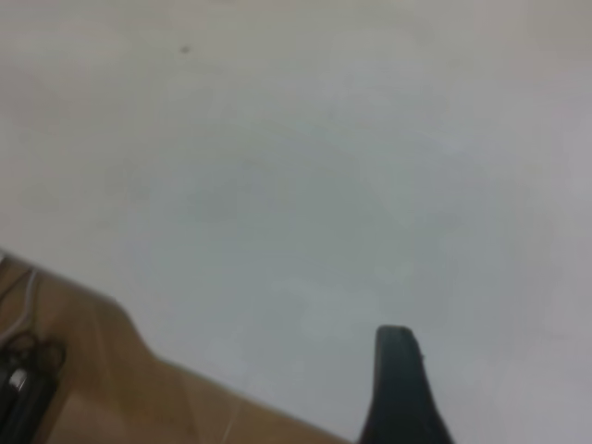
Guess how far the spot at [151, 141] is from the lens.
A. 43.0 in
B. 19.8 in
B
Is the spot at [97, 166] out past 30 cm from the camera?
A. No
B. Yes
B
